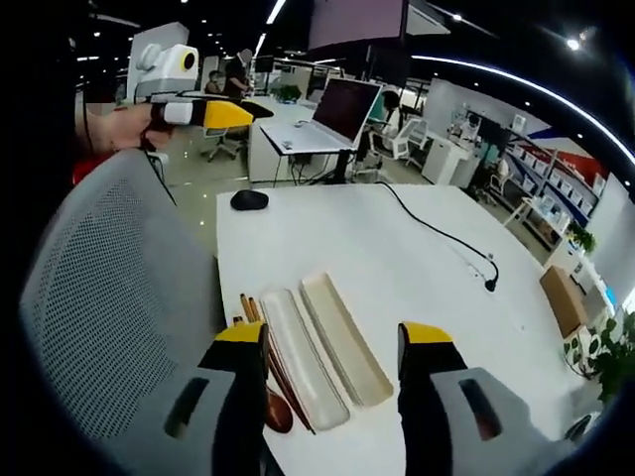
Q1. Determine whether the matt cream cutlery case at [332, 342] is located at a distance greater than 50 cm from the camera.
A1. No

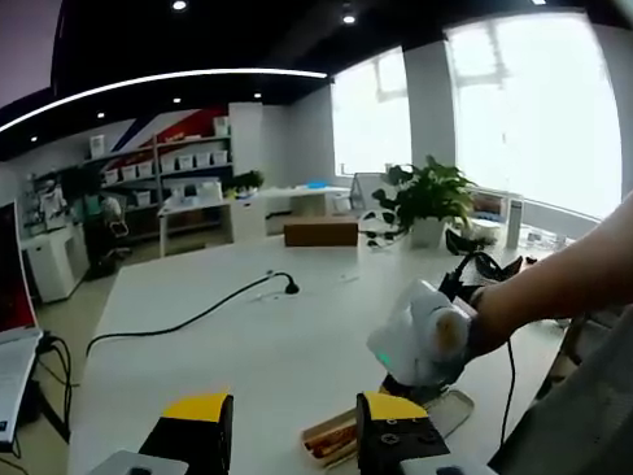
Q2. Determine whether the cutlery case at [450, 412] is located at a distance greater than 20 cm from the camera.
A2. Yes

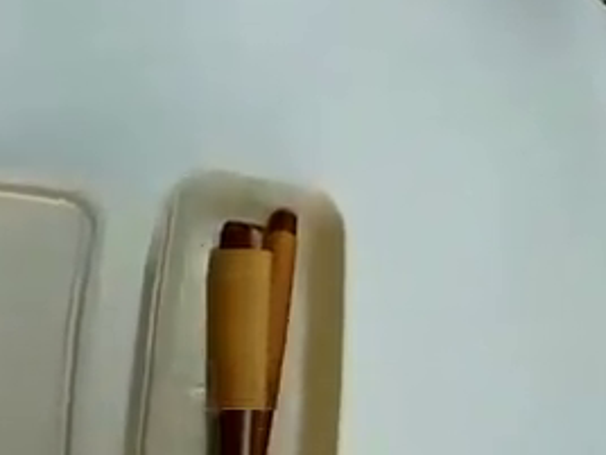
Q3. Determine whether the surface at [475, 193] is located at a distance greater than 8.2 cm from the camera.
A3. Yes

